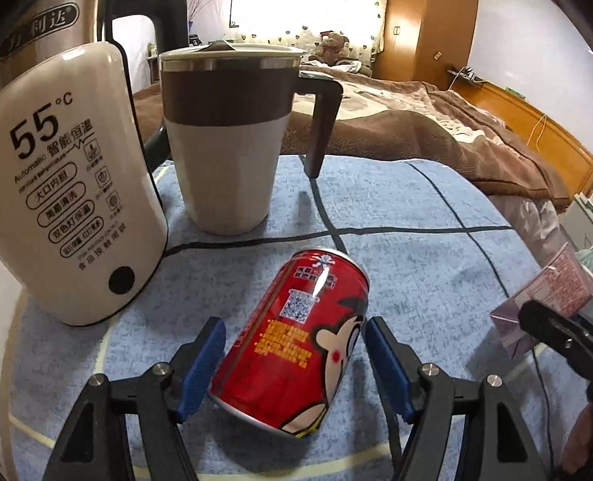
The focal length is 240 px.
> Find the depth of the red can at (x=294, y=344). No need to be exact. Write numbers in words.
eight centimetres
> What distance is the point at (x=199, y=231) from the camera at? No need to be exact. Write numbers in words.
eighteen centimetres
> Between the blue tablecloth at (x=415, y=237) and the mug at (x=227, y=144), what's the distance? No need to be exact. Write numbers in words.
seventeen centimetres
